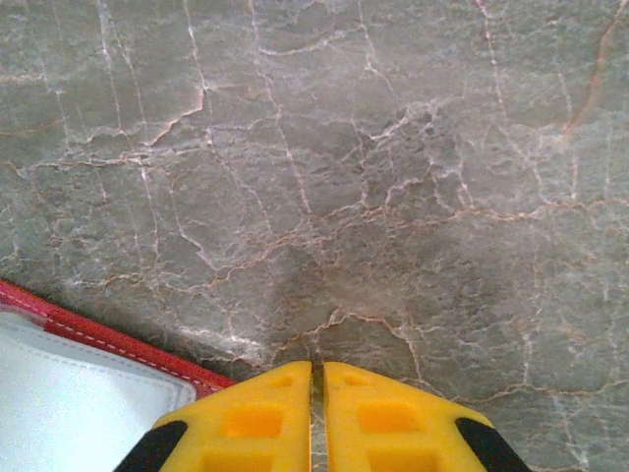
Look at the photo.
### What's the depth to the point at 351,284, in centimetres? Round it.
9 centimetres

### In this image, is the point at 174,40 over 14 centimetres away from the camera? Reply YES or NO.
NO

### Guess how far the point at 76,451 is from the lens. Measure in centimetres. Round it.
10 centimetres

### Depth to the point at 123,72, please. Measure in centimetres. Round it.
9 centimetres

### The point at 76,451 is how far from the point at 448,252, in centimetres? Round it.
10 centimetres

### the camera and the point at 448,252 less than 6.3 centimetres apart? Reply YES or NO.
NO

